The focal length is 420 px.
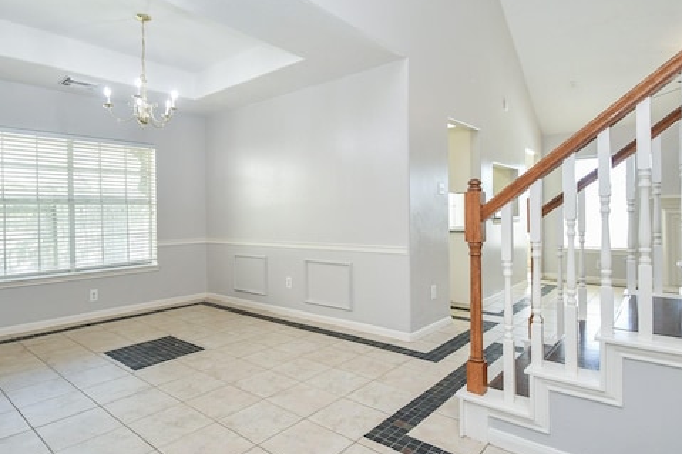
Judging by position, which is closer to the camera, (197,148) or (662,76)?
(662,76)

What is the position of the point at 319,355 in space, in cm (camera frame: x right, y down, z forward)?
(-18, 103, 344)

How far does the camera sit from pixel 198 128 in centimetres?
545

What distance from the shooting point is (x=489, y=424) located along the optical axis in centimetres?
214

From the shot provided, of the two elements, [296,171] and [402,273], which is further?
[296,171]

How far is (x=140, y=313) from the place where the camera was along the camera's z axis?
474 centimetres

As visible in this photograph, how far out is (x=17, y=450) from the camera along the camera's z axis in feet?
6.82

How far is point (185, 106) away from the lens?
16.2ft

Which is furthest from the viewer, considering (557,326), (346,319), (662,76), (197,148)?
(197,148)

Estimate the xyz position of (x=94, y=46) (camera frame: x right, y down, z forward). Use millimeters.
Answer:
(-2382, -1746, 3823)

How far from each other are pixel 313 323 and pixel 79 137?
3244 millimetres

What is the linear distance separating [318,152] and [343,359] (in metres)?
2.05

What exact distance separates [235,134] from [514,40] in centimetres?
404

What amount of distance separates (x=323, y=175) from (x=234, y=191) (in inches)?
59.6

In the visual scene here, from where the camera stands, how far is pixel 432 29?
3987mm

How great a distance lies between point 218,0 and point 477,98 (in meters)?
3.40

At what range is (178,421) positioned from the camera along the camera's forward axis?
2.37 m

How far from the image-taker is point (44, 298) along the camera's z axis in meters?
4.14

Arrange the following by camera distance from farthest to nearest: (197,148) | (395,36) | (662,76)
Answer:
(197,148) > (395,36) > (662,76)

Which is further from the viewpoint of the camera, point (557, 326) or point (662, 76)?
point (557, 326)

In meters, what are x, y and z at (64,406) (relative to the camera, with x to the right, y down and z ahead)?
(-1.70, 1.10, 2.54)

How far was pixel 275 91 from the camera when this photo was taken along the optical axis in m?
4.48

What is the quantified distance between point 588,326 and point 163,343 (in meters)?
3.35
